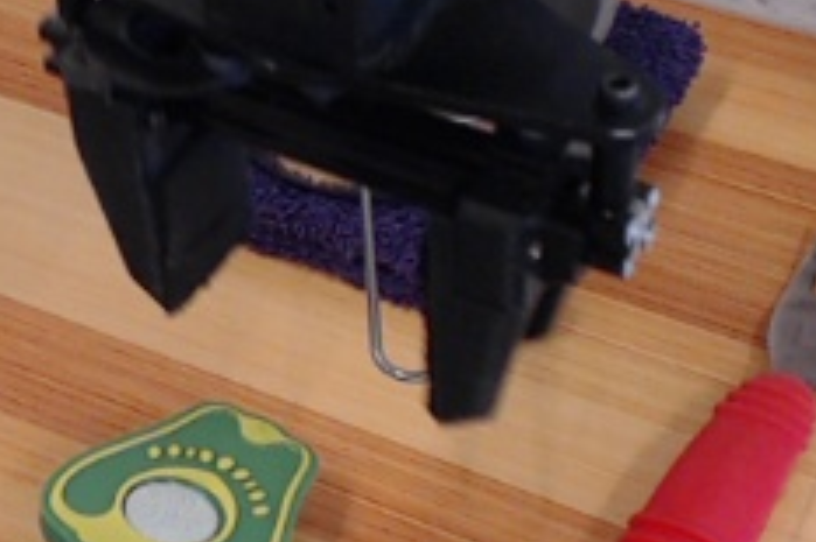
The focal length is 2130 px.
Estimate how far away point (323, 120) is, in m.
0.316
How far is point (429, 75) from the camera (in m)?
0.294
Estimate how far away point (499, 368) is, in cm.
31.8
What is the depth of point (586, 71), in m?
0.291
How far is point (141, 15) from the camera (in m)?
0.326
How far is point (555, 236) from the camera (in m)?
0.303
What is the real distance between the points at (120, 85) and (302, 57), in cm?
3.7
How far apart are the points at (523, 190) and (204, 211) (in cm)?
7.3
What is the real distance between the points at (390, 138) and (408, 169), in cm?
0.5
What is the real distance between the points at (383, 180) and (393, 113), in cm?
1.0
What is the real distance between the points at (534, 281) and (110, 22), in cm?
7.6
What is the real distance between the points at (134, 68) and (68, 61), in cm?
1.0
